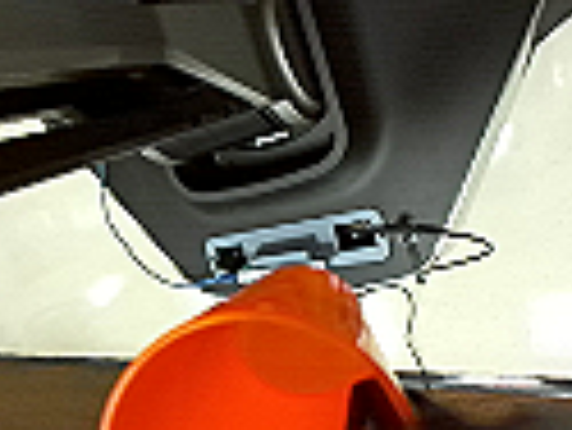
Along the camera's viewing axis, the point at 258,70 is 31.0 cm out.
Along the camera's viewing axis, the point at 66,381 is 136.5 cm out.
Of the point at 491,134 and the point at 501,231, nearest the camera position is the point at 491,134.
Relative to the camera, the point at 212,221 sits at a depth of 49.6 cm.
